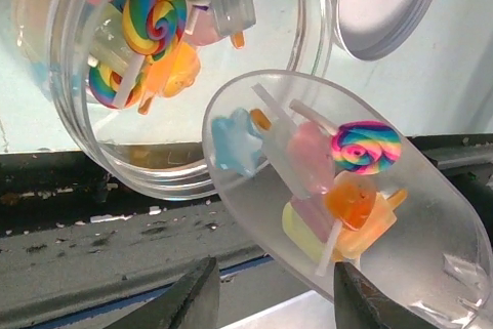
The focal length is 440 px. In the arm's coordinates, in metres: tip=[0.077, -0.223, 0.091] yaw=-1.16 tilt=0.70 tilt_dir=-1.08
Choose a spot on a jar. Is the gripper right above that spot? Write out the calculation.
Jar: at (140, 140)
Going straight down, the gripper lands at: (148, 148)
Error right in the image ≈ -0.002 m
Error up in the image ≈ 0.004 m
Image right, in the arm's axes = (cos(yaw), sin(yaw)) = (cos(-1.16), sin(-1.16)) = (0.399, -0.917)
Image up, in the arm's axes = (-sin(yaw), cos(yaw)) = (0.917, 0.399)
Move = error right × image right + error up × image up = -0.002 × (0.399, -0.917) + 0.004 × (0.917, 0.399) = (0.003, 0.003) m
Target = tip + move = (0.077, -0.223) + (0.003, 0.003) = (0.080, -0.220) m
Distance to move = √(0.003² + 0.003²) = 0.004 m
Lined up (within 0.02 m)? 0.004 < 0.02, so yes
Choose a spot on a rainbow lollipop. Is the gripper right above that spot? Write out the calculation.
Rainbow lollipop: at (366, 140)
Going straight down, the gripper lands at: (148, 148)
Error right in the image ≈ 0.050 m
Error up in the image ≈ 0.024 m
Image right, in the arm's axes = (cos(yaw), sin(yaw)) = (cos(-1.16), sin(-1.16)) = (0.399, -0.917)
Image up, in the arm's axes = (-sin(yaw), cos(yaw)) = (0.917, 0.399)
Move = error right × image right + error up × image up = 0.050 × (0.399, -0.917) + 0.024 × (0.917, 0.399) = (0.042, -0.036) m
Target = tip + move = (0.077, -0.223) + (0.042, -0.036) = (0.119, -0.259) m
Distance to move = √(0.042² + (-0.036)²) = 0.055 m
Lined up (within 0.02 m)? 0.055 ≥ 0.02, so no
